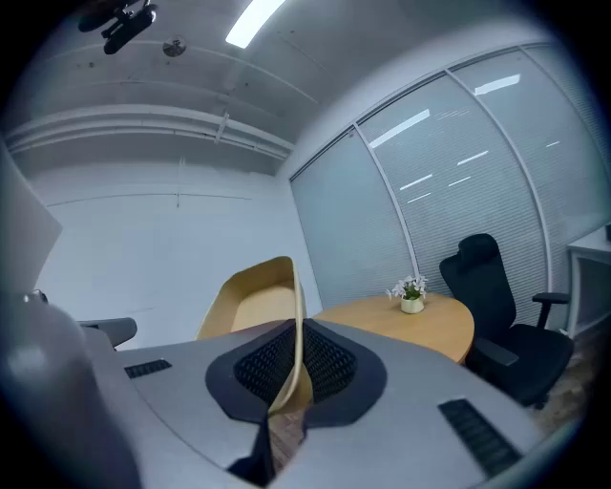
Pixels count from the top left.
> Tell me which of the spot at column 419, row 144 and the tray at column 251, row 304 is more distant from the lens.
spot at column 419, row 144
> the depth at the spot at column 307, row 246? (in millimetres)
1669
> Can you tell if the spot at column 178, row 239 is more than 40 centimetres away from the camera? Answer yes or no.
yes
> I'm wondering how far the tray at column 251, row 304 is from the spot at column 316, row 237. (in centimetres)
142.8
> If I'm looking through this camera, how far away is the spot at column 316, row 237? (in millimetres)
1572
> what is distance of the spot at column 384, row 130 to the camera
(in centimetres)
95.8
